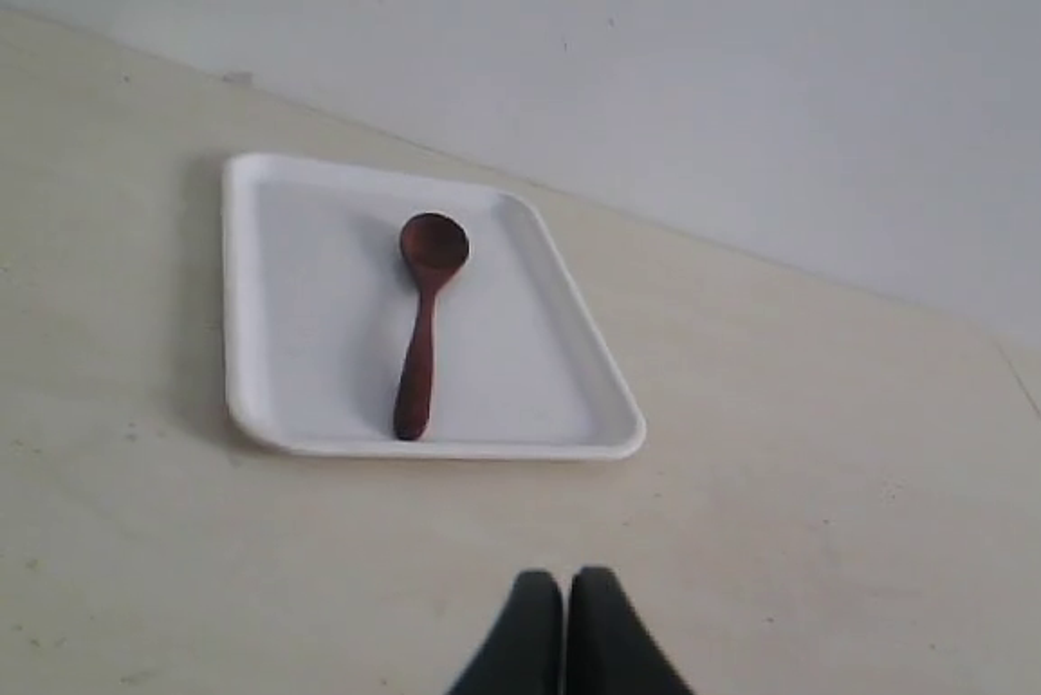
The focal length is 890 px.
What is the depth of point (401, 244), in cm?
50.7
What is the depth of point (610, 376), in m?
0.482
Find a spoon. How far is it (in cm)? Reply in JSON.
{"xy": [435, 244], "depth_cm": 51.8}
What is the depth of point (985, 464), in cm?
55.3
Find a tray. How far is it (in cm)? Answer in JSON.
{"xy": [531, 387], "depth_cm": 46.3}
